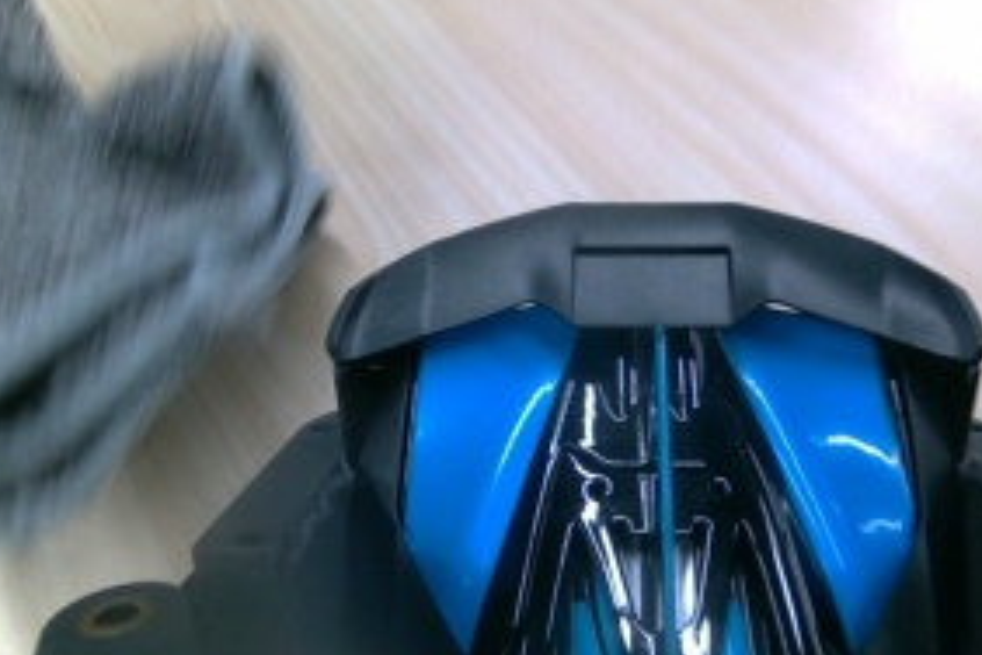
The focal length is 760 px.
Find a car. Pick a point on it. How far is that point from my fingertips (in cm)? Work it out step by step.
Where the fingertips would meet: at (629, 451), depth ≈ 11.2 cm
Car: at (478, 423), depth ≈ 7.5 cm
Forward = object depth − fingertip depth = 7.5 − 11.2 = -3.7 cm
Right of the fingertips ≈ -1.8 cm
Down from the fingertips ≈ -0.5 cm
Distance = √(forward² + right² + down²) = √((-3.7)² + (-1.8)² + (-0.5)²) = 4.1 cm
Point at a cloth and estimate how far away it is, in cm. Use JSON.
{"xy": [57, 252], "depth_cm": 14.2}
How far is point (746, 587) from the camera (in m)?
0.072
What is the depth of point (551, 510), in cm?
7.4
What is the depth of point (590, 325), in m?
0.075
